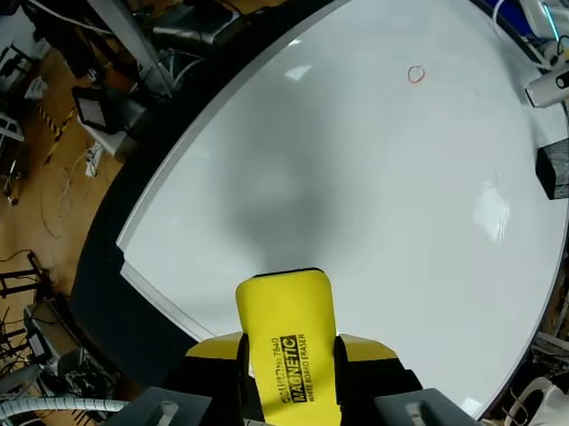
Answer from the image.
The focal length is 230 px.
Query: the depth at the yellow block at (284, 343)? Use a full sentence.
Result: Measured from the camera, the yellow block at (284, 343) is 9.3 centimeters away.
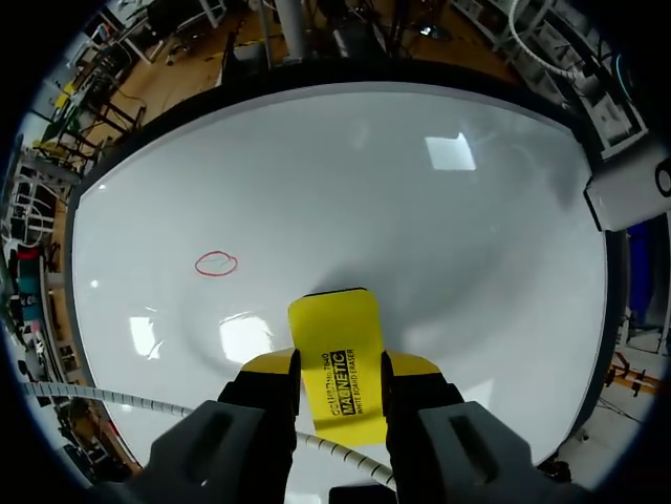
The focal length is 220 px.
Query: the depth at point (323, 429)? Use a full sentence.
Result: Measured from the camera, point (323, 429) is 9.8 centimeters away.
